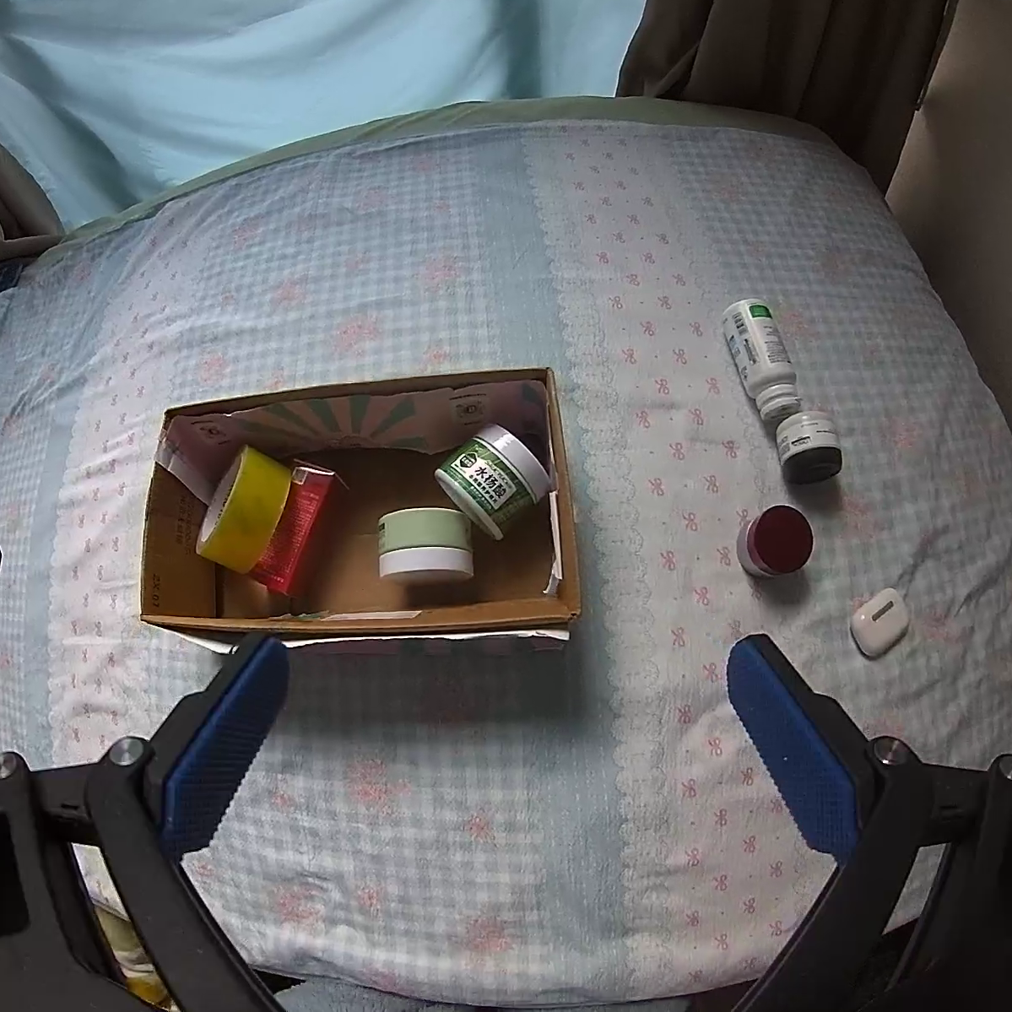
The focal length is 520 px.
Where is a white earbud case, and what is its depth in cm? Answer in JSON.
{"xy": [879, 620], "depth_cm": 33.3}
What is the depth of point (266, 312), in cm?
49.0
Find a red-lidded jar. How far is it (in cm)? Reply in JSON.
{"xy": [777, 542], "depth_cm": 34.6}
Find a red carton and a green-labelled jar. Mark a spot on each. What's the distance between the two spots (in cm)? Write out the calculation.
Red carton: at (299, 540), depth ≈ 36.9 cm
Green-labelled jar: at (493, 477), depth ≈ 34.7 cm
Difference in the image plane ≈ 15.4 cm
Depth difference = 36.9 - 34.7 = 2.2 cm
Straight-line distance = √(difference in the image plane² + depth difference²) = √(15.4² + 2.2²) = 15.6 cm
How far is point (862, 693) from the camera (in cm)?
32.4
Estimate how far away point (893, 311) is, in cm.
43.3
